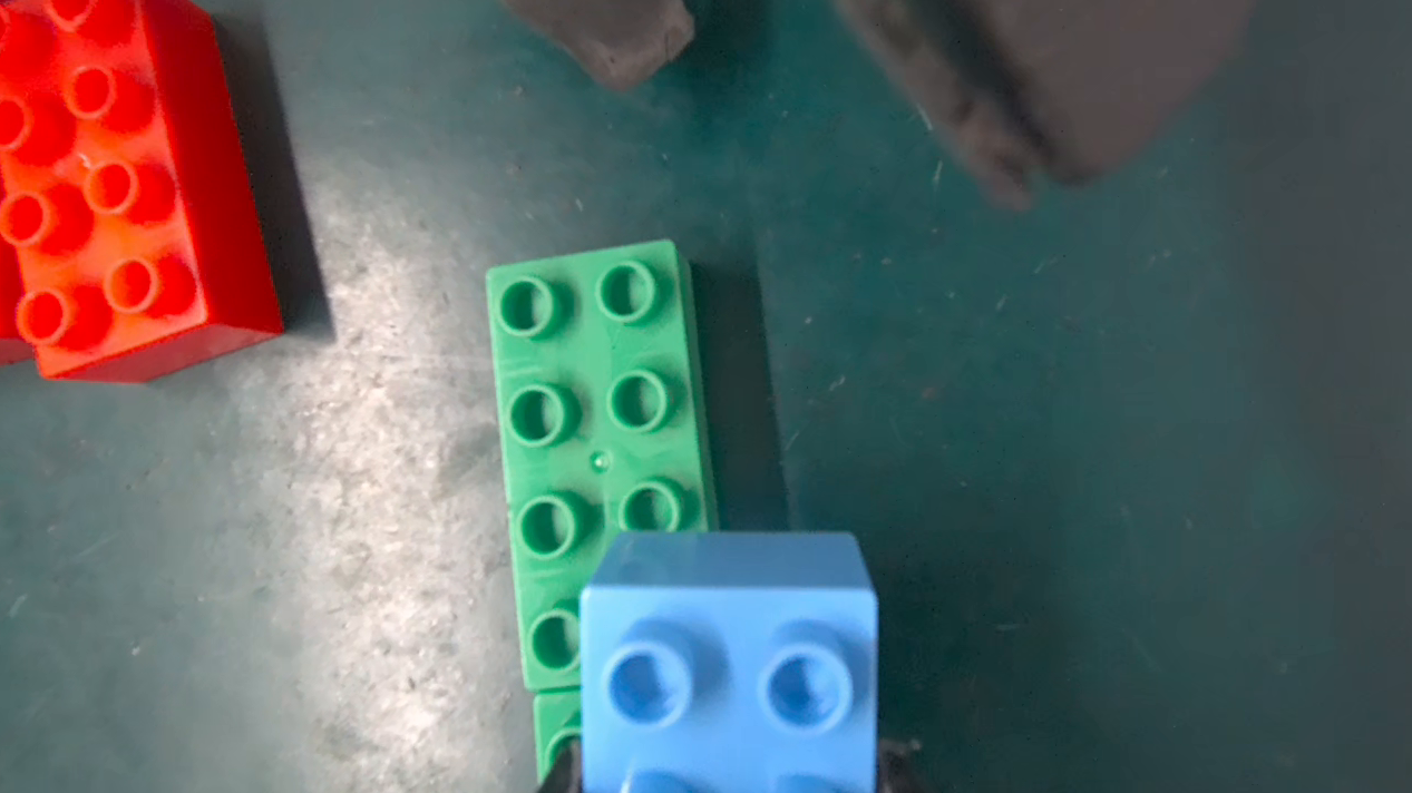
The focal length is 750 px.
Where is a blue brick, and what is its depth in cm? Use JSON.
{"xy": [726, 622], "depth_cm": 7.8}
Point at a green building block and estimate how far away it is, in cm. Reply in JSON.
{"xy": [592, 315], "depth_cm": 12.4}
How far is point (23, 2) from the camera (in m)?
0.139
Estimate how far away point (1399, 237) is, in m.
0.139
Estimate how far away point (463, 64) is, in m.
0.154
